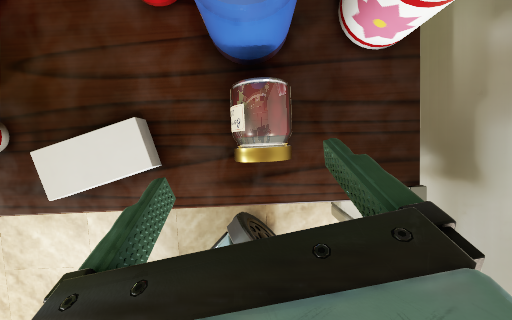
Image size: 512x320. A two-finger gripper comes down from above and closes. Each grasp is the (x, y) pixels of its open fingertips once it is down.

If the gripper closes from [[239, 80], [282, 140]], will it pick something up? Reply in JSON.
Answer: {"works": false, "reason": "blocked"}

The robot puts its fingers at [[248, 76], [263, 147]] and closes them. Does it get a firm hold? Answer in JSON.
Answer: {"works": false, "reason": "blocked"}

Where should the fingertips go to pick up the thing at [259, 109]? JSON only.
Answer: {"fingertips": [[224, 112], [297, 108]]}

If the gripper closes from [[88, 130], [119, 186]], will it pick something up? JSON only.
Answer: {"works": true}

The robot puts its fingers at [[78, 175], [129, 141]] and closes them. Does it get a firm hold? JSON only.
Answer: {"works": false, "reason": "too_narrow"}

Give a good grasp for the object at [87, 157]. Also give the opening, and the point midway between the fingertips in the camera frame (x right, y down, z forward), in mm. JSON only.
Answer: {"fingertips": [[91, 128], [113, 188]], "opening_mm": 90, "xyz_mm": [-220, -1, 308]}

